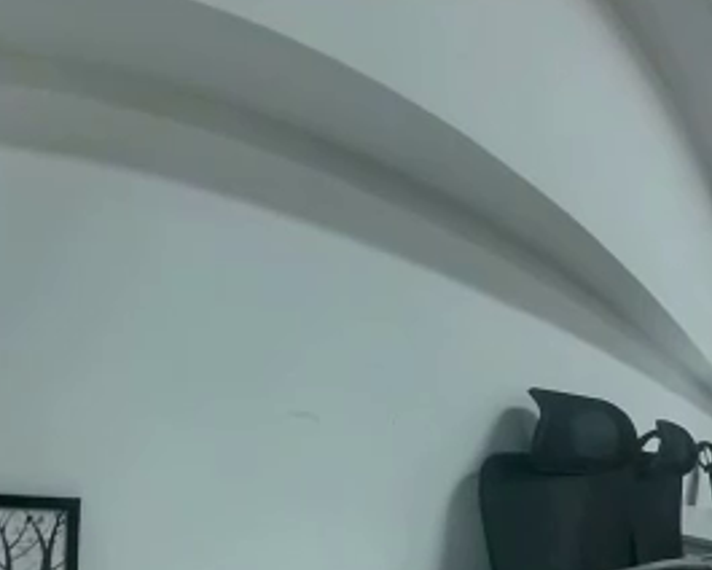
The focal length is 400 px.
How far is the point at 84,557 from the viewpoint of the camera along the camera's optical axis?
0.326 m

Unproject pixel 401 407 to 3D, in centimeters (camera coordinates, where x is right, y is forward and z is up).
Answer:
(8.1, 66.7, -20.2)

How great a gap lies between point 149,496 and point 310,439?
242mm

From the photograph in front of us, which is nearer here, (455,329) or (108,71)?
(108,71)

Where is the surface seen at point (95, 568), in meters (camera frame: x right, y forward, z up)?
(-0.299, 0.329, -0.326)

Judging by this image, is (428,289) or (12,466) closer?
(12,466)

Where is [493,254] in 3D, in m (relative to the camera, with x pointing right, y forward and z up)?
(0.298, 0.910, 0.072)

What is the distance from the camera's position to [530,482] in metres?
0.730

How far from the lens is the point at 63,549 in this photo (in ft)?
0.996

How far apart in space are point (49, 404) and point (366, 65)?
581 millimetres

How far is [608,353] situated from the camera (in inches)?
49.26

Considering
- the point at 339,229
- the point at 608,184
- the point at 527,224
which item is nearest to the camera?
the point at 339,229

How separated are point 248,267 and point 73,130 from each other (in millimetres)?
297

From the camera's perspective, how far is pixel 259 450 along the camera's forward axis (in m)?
0.499

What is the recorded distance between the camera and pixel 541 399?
2.629ft

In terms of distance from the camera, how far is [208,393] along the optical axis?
475mm

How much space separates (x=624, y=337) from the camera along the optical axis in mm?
1369

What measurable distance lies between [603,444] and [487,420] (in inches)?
11.92

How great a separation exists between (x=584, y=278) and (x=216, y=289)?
3.345 ft

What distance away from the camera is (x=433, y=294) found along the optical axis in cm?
76.7

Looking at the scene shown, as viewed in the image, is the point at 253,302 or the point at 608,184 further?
the point at 608,184

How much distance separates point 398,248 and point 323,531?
19.14 inches

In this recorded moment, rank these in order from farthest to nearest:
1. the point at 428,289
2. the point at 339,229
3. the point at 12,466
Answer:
the point at 428,289 > the point at 339,229 > the point at 12,466
